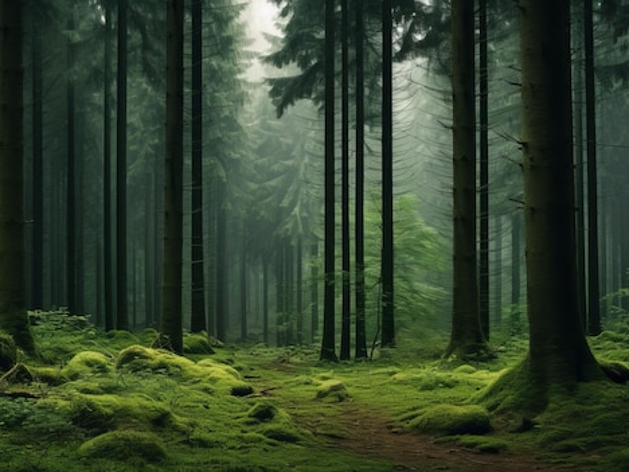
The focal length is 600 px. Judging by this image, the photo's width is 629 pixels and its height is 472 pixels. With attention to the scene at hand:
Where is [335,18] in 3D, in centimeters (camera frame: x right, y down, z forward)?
(66, -704, 1952)

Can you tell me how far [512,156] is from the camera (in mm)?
27462

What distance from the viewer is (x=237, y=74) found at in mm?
27746

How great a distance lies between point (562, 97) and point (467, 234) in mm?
5938

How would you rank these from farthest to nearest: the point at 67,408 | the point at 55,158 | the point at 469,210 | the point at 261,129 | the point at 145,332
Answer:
the point at 261,129 → the point at 55,158 → the point at 145,332 → the point at 469,210 → the point at 67,408

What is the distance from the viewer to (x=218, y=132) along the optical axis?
2727cm

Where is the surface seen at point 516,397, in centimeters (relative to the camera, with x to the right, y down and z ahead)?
(249, 200, 762)

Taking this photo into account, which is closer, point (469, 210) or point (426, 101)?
point (469, 210)

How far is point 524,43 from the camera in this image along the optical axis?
820 cm

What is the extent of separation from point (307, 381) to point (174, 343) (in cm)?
290

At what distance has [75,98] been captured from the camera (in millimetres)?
24771

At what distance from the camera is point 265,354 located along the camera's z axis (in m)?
21.1

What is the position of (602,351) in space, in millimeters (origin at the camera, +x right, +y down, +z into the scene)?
(5575, 2243, 12062)

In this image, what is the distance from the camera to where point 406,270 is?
78.2 ft

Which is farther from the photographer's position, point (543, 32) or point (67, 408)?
point (543, 32)

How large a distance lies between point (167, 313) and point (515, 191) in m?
17.5

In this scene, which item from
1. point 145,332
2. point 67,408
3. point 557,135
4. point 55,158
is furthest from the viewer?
point 55,158

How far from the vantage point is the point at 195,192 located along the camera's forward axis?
16492mm

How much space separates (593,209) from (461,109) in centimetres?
768

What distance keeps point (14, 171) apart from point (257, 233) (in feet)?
93.6

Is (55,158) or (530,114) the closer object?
(530,114)

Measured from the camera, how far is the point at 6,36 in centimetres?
963

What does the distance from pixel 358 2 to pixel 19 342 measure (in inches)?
557
